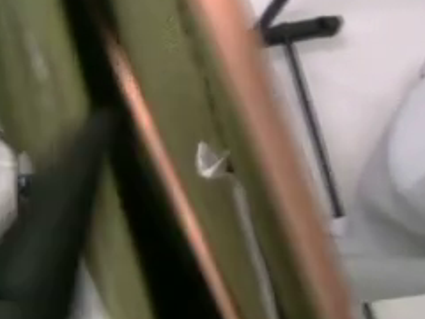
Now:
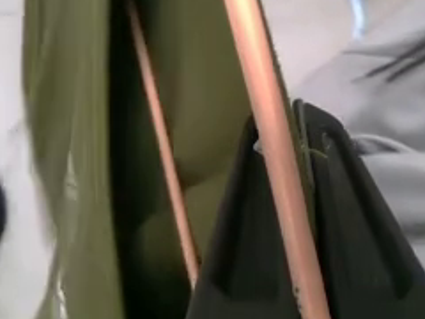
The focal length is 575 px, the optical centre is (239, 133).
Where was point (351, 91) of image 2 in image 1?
out of view
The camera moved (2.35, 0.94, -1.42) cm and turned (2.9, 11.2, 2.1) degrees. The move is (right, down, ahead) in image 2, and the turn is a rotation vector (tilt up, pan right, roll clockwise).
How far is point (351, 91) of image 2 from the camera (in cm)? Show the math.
Same point in image 1: out of view, so can't triangulate
Depth by eye ≈ 61.7 cm
